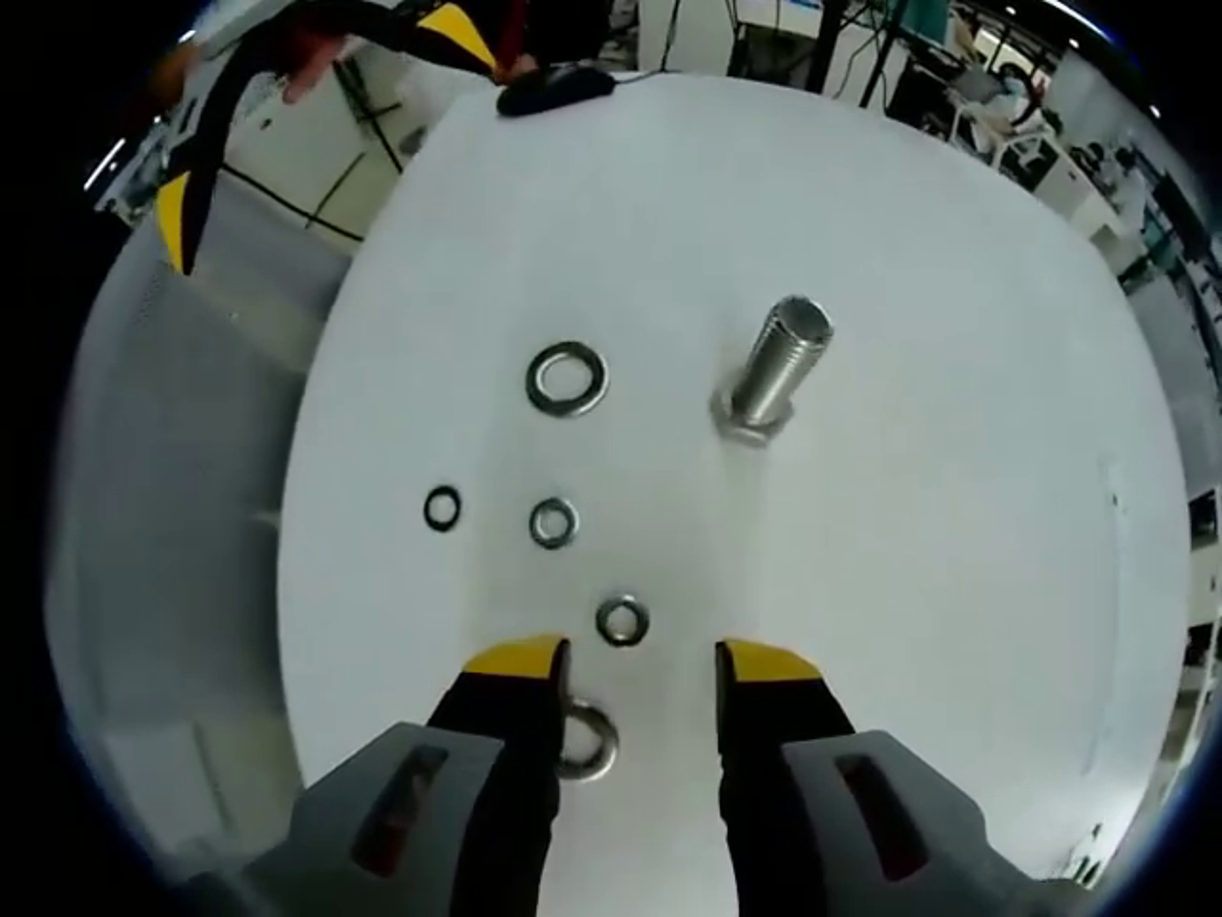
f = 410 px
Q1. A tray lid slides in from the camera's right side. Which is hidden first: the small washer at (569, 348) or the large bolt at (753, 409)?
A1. the large bolt

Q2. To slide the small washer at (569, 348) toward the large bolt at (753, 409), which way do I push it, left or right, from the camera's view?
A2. right

